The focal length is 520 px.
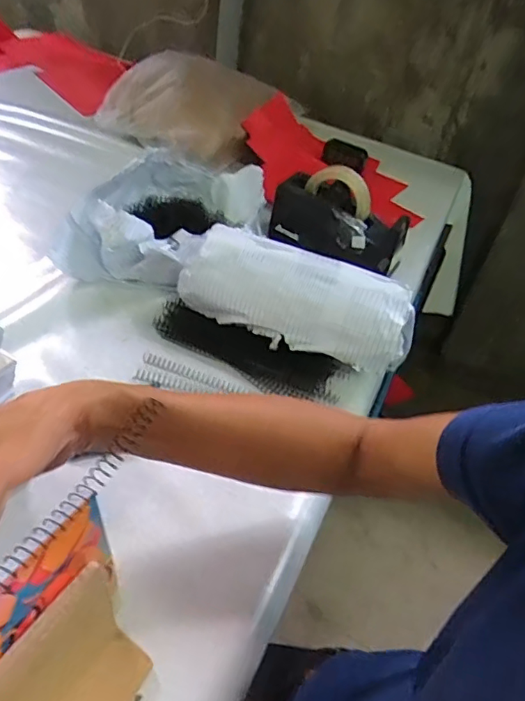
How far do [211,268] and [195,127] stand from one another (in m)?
0.51

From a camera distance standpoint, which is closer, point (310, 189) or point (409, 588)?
point (310, 189)

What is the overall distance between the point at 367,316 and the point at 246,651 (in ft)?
1.13

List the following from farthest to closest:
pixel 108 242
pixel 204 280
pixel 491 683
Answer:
pixel 108 242, pixel 204 280, pixel 491 683

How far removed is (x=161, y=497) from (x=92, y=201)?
1.326ft

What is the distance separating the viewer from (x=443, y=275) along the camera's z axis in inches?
53.88

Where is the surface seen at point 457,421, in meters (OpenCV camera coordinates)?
(0.123, 0.044, 0.328)

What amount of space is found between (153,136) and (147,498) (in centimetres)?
75.4

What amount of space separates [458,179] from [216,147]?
0.59 meters

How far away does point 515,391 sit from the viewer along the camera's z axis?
1601 millimetres

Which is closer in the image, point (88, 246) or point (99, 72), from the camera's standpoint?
point (88, 246)

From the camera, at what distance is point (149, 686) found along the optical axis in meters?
0.37

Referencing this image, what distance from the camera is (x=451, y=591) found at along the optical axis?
1379 millimetres

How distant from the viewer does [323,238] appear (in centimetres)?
79.8

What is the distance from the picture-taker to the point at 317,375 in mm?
616

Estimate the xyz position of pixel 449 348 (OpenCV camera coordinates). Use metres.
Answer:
(0.554, -0.007, 1.548)

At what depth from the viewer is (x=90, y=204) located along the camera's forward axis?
675 millimetres

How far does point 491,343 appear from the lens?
1523mm

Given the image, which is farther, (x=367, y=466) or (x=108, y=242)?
(x=108, y=242)

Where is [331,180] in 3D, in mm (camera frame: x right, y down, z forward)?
(104, -254, 783)

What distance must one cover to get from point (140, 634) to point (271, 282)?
367mm

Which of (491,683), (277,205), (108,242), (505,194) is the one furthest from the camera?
(505,194)

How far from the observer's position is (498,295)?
142.6 cm
